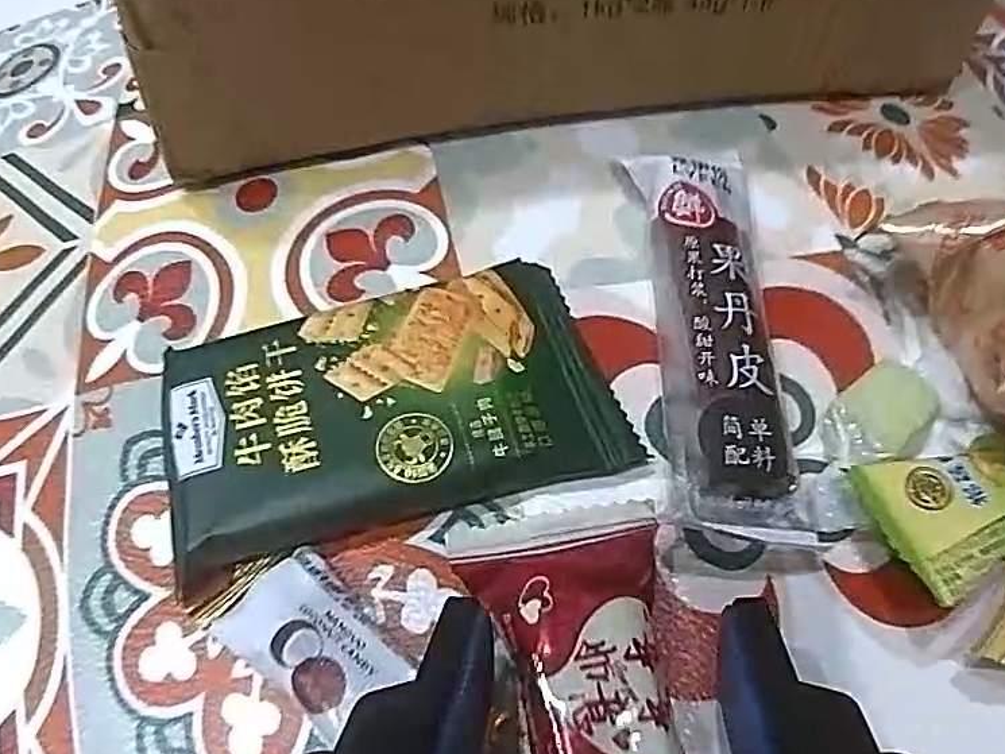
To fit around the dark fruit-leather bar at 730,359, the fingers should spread 2.1 cm.
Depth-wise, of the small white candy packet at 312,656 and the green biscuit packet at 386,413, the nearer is the small white candy packet.
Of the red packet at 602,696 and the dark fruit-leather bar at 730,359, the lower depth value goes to the red packet.
